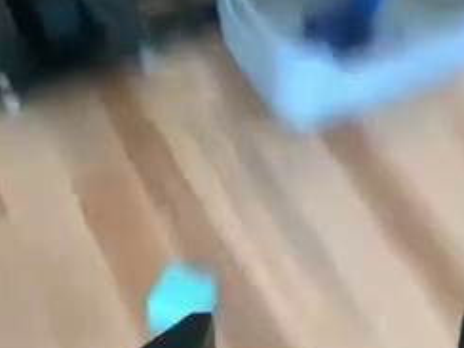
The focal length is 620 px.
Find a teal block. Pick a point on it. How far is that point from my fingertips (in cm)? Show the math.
Where the fingertips would meet: pixel (339, 340), depth ≈ 10.9 cm
Teal block: pixel (185, 290), depth ≈ 35.5 cm
Ahead = object depth - fingertip depth = 35.5 - 10.9 = 24.6 cm
Right of the fingertips ≈ -6.5 cm
Down from the fingertips ≈ 1.3 cm
Straight-line distance = sqrt(ahead^2 + right^2 + down^2) = sqrt(24.6^2 + (-6.5)^2 + 1.3^2) = 25.5 cm
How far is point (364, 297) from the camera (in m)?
0.396
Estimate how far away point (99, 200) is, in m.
0.417
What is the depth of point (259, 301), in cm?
38.8
